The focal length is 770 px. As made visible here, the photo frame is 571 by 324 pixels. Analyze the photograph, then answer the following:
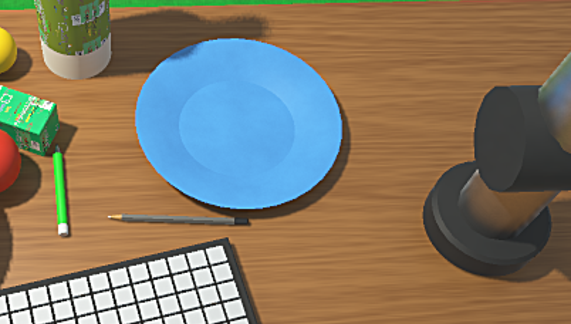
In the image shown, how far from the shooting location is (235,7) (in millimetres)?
918

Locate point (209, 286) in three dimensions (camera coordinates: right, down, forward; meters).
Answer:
(-0.070, 0.116, 0.709)

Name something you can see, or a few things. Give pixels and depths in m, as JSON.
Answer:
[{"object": "plate", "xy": [239, 124], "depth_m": 0.825}, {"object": "pen", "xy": [60, 192], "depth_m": 0.739}]

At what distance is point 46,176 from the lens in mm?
756

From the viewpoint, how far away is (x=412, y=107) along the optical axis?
0.88 m

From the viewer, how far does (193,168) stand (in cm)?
78.2

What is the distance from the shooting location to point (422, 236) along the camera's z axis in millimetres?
794

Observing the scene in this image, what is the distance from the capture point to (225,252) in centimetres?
73.1

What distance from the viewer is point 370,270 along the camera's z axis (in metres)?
0.76

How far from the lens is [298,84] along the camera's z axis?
0.86 meters
